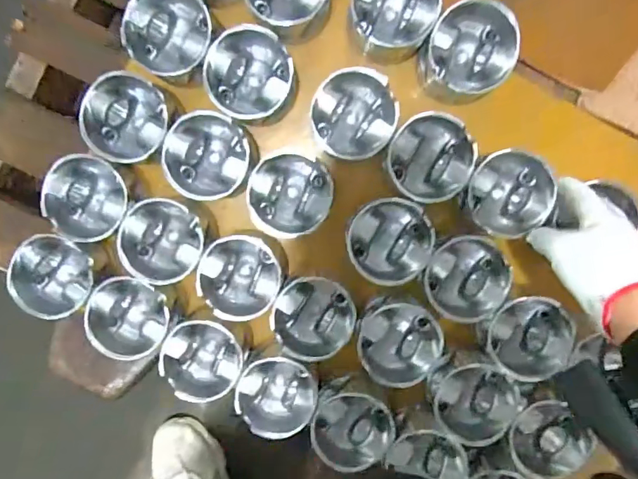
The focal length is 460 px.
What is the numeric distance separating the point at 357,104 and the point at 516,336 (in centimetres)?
30.9

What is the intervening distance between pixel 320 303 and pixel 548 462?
305 mm

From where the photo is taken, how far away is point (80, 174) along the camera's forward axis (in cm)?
48.3

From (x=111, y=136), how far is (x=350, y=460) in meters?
0.429

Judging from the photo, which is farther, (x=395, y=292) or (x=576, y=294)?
(x=395, y=292)

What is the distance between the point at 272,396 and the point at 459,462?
215 mm

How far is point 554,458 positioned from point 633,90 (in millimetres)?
412

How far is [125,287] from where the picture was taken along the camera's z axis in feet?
1.624

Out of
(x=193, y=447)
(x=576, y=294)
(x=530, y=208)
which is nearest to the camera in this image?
(x=576, y=294)

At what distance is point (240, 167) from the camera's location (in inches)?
18.20

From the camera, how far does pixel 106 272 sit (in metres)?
0.521

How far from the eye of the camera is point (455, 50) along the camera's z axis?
48.3 centimetres

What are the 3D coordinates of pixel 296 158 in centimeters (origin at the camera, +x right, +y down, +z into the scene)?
(-2.4, -8.4, 48.0)

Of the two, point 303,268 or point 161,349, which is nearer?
point 161,349

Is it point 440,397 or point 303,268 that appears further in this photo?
point 303,268

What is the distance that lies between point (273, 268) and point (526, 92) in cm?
34.8

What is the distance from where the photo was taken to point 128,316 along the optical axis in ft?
1.673

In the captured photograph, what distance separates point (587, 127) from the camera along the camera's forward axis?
0.520 metres

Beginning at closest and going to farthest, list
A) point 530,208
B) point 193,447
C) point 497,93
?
1. point 530,208
2. point 497,93
3. point 193,447

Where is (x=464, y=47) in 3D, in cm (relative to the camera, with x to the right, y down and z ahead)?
(15.1, -20.0, 48.1)

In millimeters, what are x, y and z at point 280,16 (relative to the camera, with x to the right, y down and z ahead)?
(-41, -235, 487)

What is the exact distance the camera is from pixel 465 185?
0.461m

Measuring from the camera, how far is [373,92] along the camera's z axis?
1.590 ft
